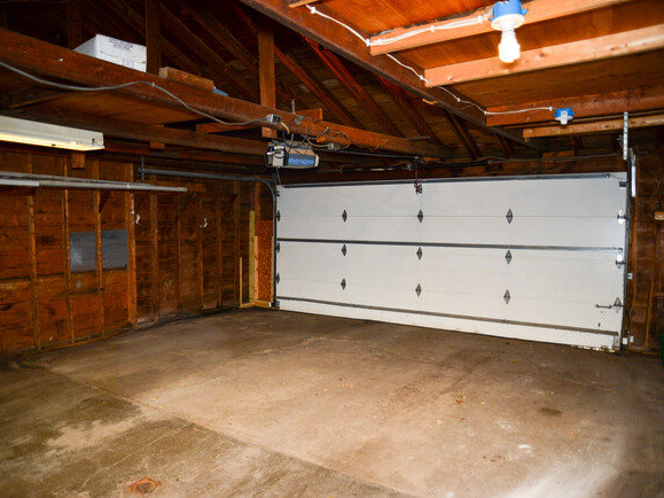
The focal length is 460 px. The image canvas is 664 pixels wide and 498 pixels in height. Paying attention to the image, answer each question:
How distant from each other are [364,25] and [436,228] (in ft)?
14.3

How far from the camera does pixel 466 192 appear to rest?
623 centimetres

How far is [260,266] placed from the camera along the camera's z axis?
26.4 ft

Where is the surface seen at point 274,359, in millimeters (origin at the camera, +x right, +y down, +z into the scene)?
(-631, 1213, 4978)

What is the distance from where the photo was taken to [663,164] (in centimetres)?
524

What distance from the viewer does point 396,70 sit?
110 inches

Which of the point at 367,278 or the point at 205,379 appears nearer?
the point at 205,379

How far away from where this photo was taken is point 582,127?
413 centimetres

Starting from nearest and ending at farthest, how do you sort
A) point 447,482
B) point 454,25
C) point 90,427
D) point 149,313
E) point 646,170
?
point 454,25
point 447,482
point 90,427
point 646,170
point 149,313

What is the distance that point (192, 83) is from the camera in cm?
308

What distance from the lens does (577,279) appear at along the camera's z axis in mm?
5574

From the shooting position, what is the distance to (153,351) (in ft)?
17.2

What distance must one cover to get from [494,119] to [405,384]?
2.52m

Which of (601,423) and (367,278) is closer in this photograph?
(601,423)

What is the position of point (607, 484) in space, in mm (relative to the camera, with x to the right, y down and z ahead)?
(1603, 1374, 2694)

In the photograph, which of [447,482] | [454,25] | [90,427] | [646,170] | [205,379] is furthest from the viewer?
[646,170]

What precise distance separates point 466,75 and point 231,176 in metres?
5.02

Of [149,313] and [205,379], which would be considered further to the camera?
[149,313]

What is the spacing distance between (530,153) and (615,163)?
3.42 feet

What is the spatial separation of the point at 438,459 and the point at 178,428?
1.87 m

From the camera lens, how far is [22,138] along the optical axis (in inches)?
127

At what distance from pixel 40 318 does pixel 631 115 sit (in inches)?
248

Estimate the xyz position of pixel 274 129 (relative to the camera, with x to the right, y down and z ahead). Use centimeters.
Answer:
(-48, -101, 383)
